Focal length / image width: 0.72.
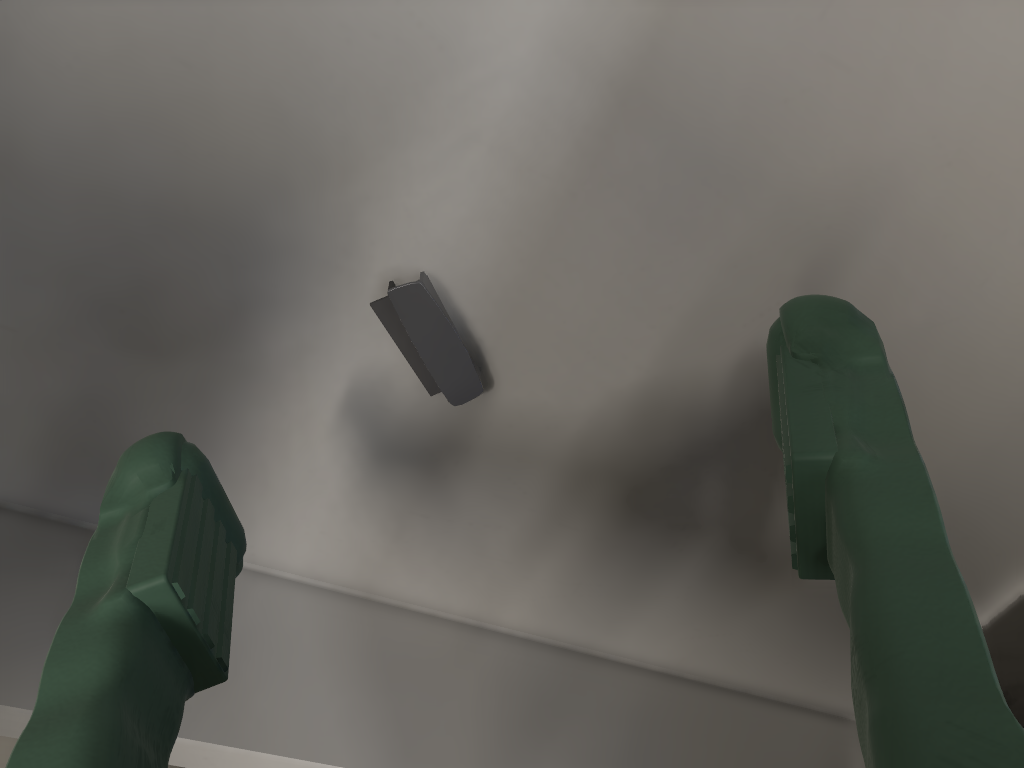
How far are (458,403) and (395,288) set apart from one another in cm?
3.6

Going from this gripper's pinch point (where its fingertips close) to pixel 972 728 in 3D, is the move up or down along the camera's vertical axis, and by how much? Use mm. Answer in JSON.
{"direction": "down", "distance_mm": 19}

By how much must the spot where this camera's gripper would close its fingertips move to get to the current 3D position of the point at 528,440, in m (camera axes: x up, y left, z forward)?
(-0.007, -0.009, 0.078)

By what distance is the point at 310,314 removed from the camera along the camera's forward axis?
0.187 meters

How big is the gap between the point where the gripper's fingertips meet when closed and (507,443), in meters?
0.078

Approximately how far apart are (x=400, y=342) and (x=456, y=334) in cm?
1.7

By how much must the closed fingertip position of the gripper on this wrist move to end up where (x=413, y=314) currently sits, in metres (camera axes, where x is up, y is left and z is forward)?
(0.026, 0.020, 0.044)

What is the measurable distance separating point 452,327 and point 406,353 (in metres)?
0.018

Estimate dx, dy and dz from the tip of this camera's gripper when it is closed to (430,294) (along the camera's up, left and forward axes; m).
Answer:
(0.030, 0.015, 0.042)

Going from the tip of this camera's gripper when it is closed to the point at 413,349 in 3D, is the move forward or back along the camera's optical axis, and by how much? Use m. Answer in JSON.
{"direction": "forward", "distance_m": 0.058}

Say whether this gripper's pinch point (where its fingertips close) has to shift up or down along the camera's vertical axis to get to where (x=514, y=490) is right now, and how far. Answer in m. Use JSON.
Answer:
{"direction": "down", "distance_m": 0.023}

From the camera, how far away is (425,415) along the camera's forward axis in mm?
206

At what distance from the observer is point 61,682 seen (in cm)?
9.0

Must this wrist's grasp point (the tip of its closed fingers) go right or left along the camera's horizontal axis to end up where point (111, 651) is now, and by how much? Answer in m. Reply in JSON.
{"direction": "left", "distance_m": 0.046}

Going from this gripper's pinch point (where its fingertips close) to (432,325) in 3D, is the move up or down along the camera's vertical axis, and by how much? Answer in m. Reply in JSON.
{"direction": "up", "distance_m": 0.023}

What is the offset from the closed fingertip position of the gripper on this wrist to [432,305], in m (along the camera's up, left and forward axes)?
(0.028, 0.015, 0.043)

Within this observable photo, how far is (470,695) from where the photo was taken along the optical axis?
0.232m

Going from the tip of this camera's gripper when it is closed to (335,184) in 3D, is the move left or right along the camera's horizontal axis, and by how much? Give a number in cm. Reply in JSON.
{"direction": "left", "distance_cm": 3.6}

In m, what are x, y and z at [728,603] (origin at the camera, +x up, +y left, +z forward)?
(-0.076, -0.075, 0.258)

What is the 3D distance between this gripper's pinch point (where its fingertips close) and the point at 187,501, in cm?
5.1
